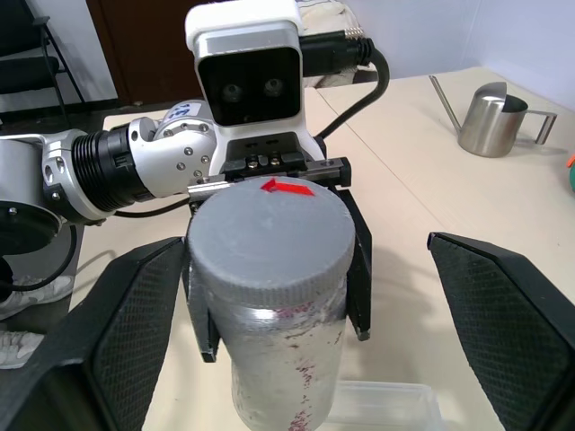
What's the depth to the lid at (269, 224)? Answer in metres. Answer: 0.098 m, roughly.
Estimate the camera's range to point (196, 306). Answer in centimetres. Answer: Its depth is about 11.0 cm.
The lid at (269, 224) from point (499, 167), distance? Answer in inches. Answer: Looks like 20.6 in.
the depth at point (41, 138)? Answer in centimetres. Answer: Point (41, 138) sits about 24.4 cm away.
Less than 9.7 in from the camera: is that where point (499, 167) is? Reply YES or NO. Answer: NO
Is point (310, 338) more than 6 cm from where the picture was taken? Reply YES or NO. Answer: YES
